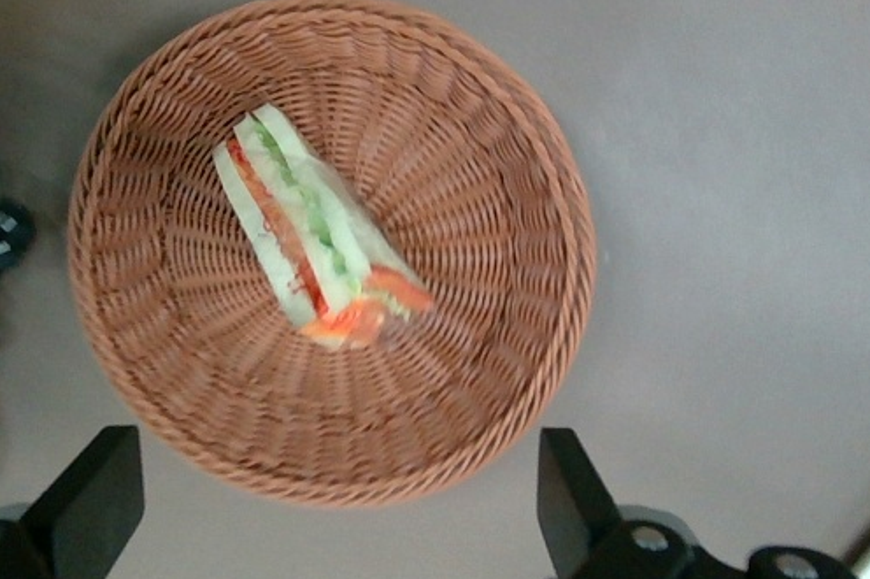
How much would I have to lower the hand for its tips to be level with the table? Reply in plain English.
I'd estimate 26.6 centimetres.
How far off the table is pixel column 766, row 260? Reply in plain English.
Its height is 0.0 centimetres.
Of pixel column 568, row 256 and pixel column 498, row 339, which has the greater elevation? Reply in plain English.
It's pixel column 568, row 256.
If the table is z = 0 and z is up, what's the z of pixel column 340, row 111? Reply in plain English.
It's 1.6 centimetres up.
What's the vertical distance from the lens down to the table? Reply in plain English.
It's 41.5 centimetres up.
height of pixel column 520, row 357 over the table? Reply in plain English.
It's 4.0 centimetres up.
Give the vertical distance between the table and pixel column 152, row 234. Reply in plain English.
Its height is 1.8 centimetres.
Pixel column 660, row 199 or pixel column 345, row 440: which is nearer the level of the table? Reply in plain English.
Pixel column 660, row 199 is lower.
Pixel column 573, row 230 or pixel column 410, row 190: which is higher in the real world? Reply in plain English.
Pixel column 573, row 230 is higher.
